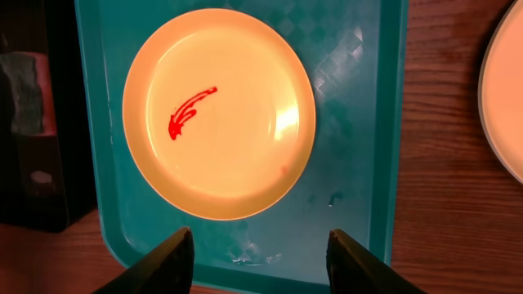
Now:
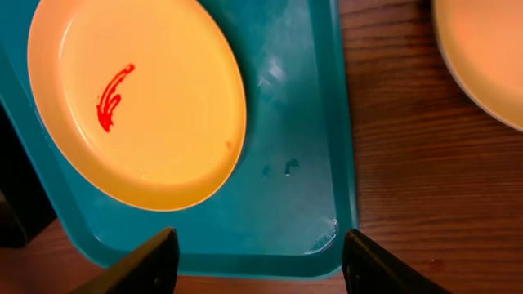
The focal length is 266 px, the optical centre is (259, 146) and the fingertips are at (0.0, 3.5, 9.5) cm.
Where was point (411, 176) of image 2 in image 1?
[440, 224]
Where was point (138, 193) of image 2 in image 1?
[185, 198]
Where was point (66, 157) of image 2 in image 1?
[132, 154]
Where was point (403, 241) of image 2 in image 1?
[425, 285]
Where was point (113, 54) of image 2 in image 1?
[201, 76]
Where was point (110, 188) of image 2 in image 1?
[162, 189]
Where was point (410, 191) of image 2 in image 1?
[438, 237]
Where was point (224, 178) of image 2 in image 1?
[274, 200]
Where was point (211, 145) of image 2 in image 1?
[265, 167]
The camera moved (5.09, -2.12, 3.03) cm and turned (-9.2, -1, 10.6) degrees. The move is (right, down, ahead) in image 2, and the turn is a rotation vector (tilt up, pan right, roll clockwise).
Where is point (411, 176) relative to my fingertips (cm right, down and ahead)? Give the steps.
In image 1: (440, 224)
Lens distortion: small
Corrected for the turn = (440, 224) rotated by (9.2, 1, -10.6) degrees = (450, 146)
Shift in x = 450 - 411 = 39 px
Pixels from centre = 450 - 259 = 191 px
Depth = (focal length * move right - pixels from centre * move ahead) / shift = (266 * 5.09 - 191 * 3.03) / 39 = (1353.94 - 578.73) / 39 = 775.21 / 39 = 19.9 cm
Right of the camera = (x - centre x) * depth / focal length = (411 - 259) * 19.9 / 266 = 11.4 cm
Down from the camera = (y - centre y) * depth / focal length = (176 - 146) * 19.9 / 266 = 2.2 cm
Offset = (right, down, depth) - fingertips = (11.4, 2.2, 19.9) - (0.0, 3.5, 9.5) = (11.4, -1.3, 10.4) cm
If I closed now, would that point be between the fingertips? no
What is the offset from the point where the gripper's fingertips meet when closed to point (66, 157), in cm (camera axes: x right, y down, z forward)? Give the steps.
In image 1: (132, 154)
Lens distortion: small
Corrected for the turn = (132, 154) rotated by (9.2, 1, -10.6) degrees = (137, 134)
Shift in x = 137 - 66 = 71 px
Pixels from centre = 137 - 259 = -122 px
Depth = (focal length * move right - pixels from centre * move ahead) / shift = (266 * 5.09 - (-122) * 3.03) / 71 = (1353.94 - (-369.66)) / 71 = 1723.6 / 71 = 24.3 cm
Right of the camera = (x - centre x) * depth / focal length = (66 - 259) * 24.3 / 266 = -17.6 cm
Down from the camera = (y - centre y) * depth / focal length = (157 - 146) * 24.3 / 266 = 1.0 cm
Offset = (right, down, depth) - fingertips = (-17.6, 1.0, 24.3) - (0.0, 3.5, 9.5) = (-17.6, -2.5, 14.8) cm
If I closed now, would that point be between the fingertips? no
